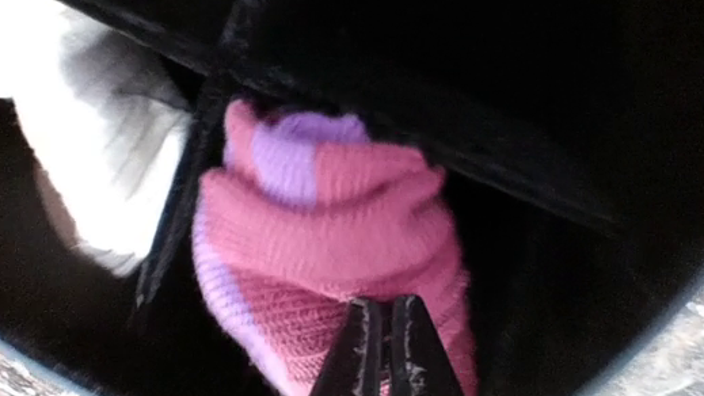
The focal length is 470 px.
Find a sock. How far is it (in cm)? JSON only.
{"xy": [318, 217], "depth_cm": 8.0}
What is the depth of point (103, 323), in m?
0.10
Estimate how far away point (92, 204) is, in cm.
9.4
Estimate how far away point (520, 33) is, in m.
0.12
